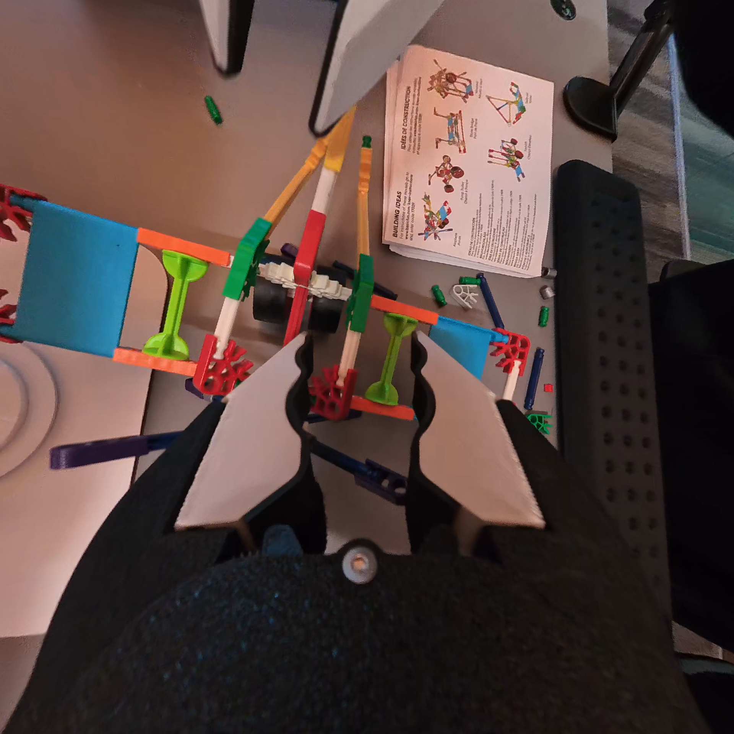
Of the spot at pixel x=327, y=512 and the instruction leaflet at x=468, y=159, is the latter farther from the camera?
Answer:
Yes
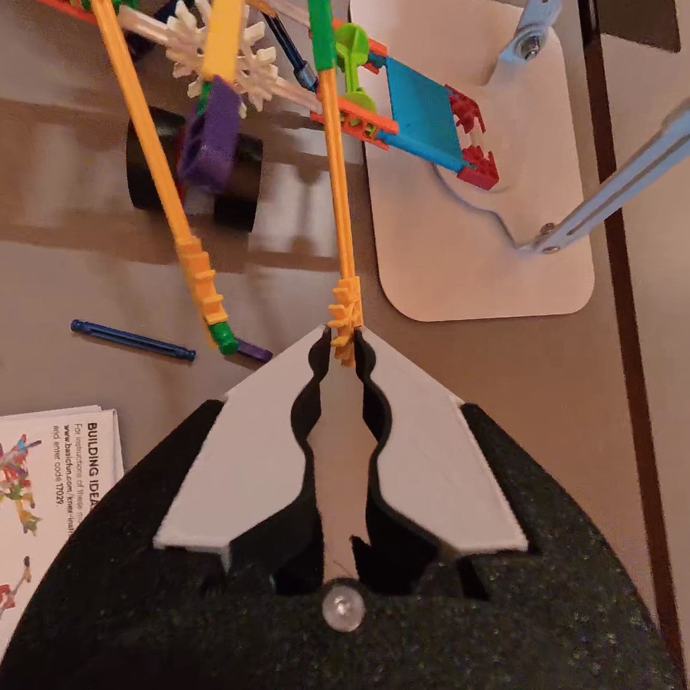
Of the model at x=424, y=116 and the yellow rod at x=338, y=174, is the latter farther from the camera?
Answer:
No
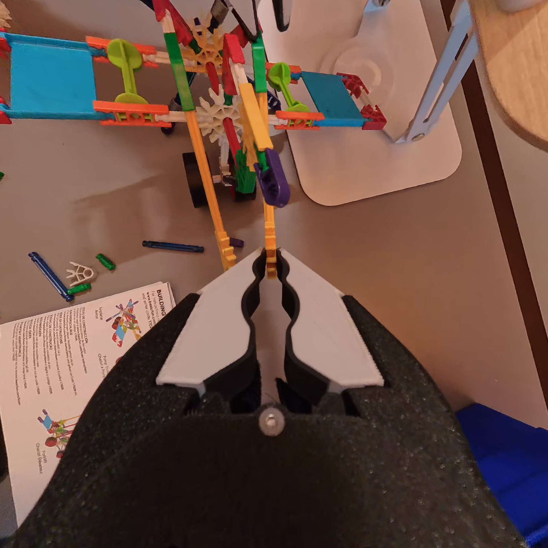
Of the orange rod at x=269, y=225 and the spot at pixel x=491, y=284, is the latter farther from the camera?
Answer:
Yes
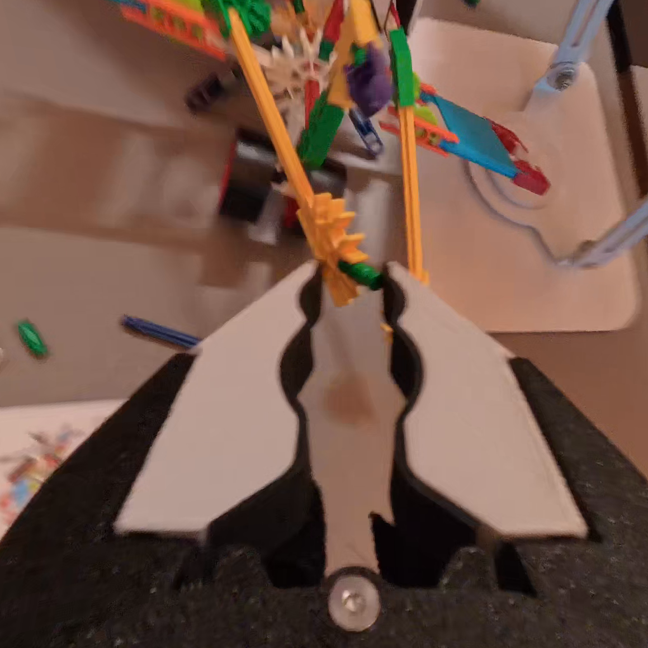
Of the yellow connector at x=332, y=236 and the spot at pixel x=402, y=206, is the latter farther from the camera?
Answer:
Yes
